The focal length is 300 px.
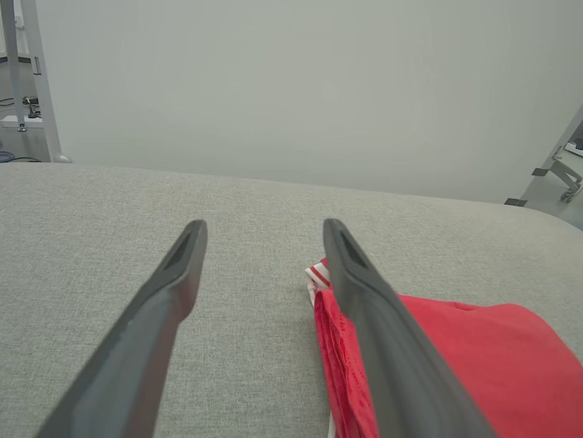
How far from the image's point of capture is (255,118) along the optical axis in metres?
0.644

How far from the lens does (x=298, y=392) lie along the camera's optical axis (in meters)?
0.205

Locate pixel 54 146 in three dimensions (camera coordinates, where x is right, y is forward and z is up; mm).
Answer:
(-555, 617, 169)

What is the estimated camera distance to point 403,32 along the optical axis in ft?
1.930

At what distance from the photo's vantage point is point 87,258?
250 millimetres

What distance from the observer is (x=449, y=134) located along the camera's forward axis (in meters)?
0.725

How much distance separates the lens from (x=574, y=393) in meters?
0.222

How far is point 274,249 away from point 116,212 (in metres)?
0.184

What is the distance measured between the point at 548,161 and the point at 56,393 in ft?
3.435

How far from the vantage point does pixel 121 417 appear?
0.167 ft

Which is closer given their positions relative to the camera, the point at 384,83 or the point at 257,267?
the point at 257,267

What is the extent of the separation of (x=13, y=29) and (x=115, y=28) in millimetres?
973

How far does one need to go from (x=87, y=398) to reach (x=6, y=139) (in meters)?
1.686

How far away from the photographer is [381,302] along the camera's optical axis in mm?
77

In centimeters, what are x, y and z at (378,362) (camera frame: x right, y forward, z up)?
(1.9, 6.9, -3.2)

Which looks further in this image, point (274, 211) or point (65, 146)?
point (65, 146)

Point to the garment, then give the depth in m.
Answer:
[478,359], 0.231 m

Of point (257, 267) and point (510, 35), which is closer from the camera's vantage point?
point (257, 267)
